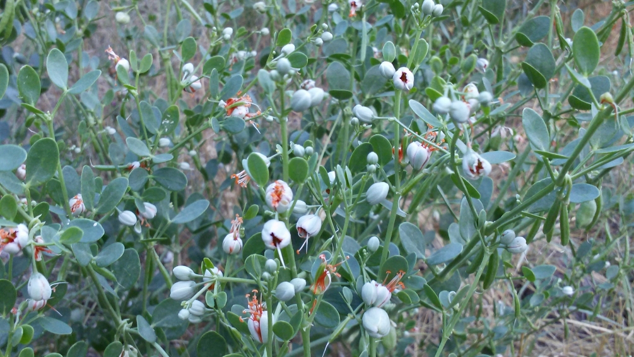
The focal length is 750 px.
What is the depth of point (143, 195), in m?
0.559
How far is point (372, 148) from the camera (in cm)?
48.1
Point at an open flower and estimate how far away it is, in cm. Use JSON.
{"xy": [308, 228], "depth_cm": 44.2}
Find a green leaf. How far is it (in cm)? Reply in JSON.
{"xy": [586, 50], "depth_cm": 40.8}
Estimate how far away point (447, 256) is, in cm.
52.3
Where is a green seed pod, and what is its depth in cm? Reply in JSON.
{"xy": [564, 225], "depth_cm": 44.8}
